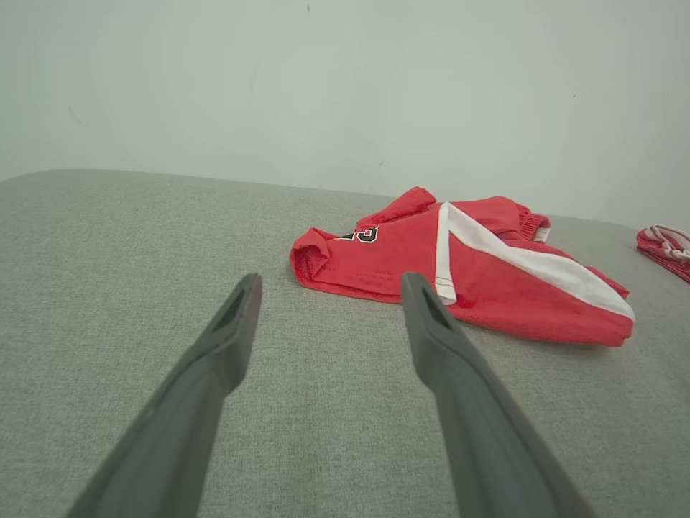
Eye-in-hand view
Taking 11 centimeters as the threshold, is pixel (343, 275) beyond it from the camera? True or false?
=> True.
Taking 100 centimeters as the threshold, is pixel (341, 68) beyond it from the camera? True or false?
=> False.
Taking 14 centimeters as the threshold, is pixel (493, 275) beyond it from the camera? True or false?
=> True.
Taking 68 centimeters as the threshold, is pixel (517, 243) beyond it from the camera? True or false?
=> False.
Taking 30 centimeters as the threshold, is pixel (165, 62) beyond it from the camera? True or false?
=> True.
